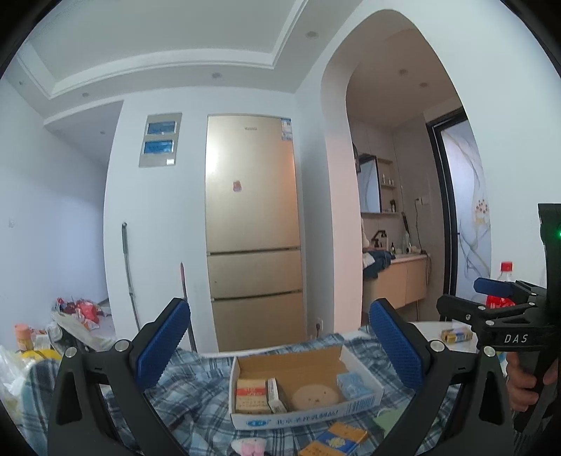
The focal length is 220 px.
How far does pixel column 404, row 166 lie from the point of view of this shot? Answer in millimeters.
Its depth is about 2041 millimeters.
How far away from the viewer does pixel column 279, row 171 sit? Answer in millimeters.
Looks like 1208 millimeters.
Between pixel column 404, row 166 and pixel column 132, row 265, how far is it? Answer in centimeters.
My estimate is 281.5 centimeters.
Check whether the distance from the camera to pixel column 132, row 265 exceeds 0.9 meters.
yes
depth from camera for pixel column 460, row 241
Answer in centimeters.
Roughly 149.3 centimeters.
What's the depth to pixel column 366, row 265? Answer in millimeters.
1460 millimeters from the camera.
